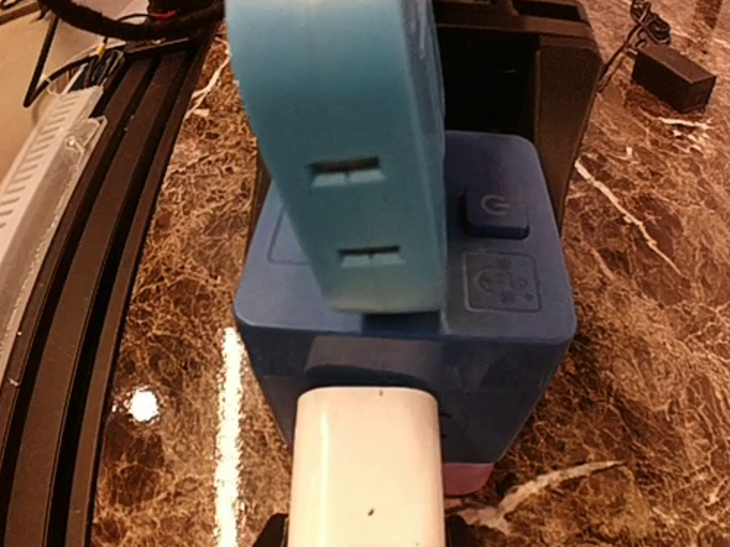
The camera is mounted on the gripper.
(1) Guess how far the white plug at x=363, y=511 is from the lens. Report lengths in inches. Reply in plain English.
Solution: That's 2.9 inches.
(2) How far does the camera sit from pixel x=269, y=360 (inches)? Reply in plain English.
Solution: Depth: 3.4 inches.
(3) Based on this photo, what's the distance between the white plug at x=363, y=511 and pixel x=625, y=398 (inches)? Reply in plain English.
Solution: Approximately 5.0 inches.
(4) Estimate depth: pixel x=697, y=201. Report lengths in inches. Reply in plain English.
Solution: Looks like 8.7 inches.
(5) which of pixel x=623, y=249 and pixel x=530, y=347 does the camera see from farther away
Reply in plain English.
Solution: Pixel x=623, y=249 is further.
